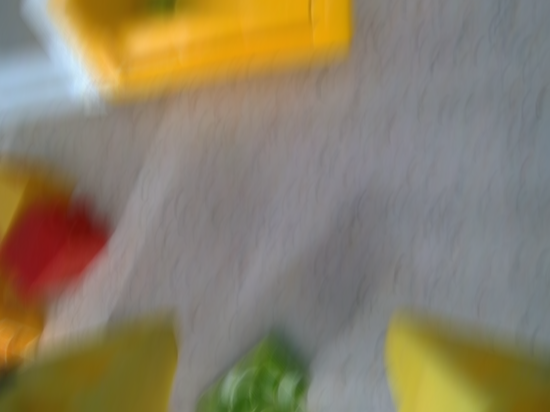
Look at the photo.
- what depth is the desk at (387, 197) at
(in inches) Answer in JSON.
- {"answer_in": 6.4}
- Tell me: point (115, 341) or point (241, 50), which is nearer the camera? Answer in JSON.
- {"answer": "point (115, 341)"}
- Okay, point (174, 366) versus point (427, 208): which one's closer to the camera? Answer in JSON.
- {"answer": "point (174, 366)"}
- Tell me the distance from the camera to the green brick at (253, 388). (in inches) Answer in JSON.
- {"answer_in": 6.4}
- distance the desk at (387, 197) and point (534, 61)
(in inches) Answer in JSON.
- {"answer_in": 3.5}
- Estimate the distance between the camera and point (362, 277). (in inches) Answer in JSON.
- {"answer_in": 6.5}
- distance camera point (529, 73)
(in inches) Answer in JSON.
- {"answer_in": 5.9}
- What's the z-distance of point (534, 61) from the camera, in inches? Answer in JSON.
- {"answer_in": 5.9}
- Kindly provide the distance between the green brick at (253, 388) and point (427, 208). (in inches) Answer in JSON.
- {"answer_in": 4.8}
